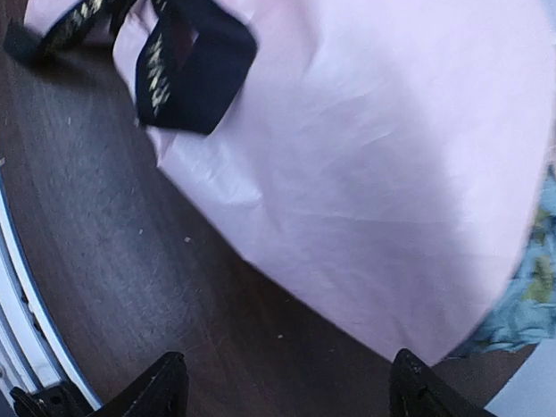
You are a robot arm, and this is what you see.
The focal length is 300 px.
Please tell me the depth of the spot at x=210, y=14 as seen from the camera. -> The depth is 4.7 in.
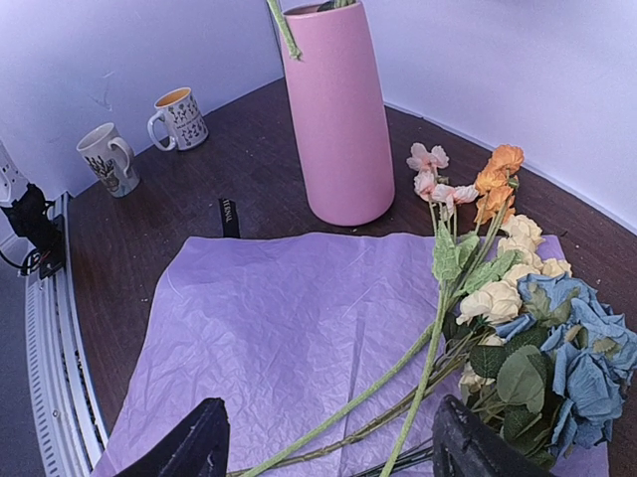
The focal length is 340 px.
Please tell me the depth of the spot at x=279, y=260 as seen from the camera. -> The depth is 16.3 in.
